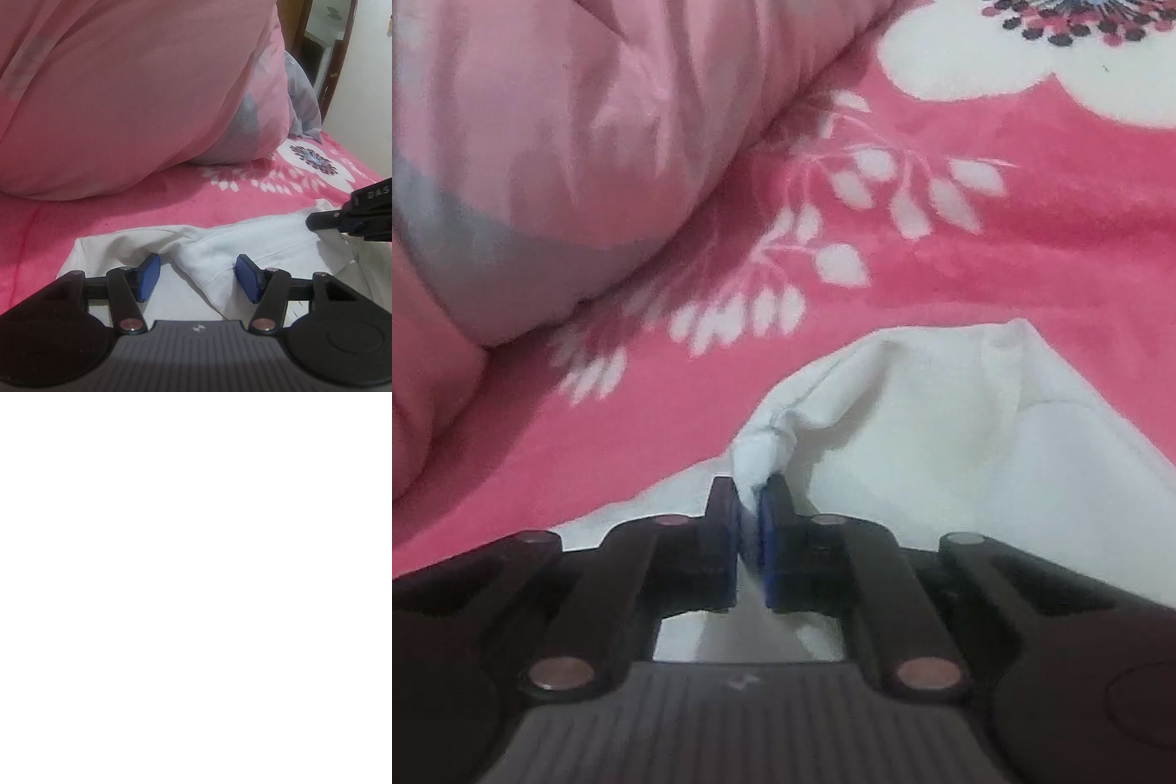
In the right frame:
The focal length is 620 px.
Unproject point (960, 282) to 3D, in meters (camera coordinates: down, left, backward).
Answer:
(-0.037, -0.061, -0.206)

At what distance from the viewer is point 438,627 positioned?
0.060 m

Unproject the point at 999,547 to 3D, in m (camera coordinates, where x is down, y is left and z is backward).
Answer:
(0.024, -0.033, -0.090)

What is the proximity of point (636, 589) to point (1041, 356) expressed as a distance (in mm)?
114

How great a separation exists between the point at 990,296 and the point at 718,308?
10.8cm

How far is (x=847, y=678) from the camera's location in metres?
0.060

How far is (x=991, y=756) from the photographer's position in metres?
0.048

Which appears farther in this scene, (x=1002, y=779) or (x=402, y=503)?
(x=402, y=503)

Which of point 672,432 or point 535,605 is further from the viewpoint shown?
point 672,432

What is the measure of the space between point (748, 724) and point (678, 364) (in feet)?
0.654

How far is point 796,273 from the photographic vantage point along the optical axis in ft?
0.789

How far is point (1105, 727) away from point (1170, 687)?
1.1 cm

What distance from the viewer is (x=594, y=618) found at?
6.9 cm

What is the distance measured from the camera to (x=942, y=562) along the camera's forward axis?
0.293ft

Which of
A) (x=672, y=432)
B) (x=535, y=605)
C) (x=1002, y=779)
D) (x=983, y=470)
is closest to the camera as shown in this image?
(x=1002, y=779)

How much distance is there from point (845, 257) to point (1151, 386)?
122 millimetres

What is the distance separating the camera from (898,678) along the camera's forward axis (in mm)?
59

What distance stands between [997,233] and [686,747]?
0.202 m

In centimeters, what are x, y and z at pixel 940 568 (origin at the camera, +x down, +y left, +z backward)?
(2.6, -2.4, -8.9)

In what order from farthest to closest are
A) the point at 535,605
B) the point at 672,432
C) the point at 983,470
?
the point at 672,432, the point at 983,470, the point at 535,605

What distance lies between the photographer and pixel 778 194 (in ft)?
0.849

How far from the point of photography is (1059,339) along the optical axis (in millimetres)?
179

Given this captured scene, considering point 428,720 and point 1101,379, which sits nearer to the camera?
point 428,720
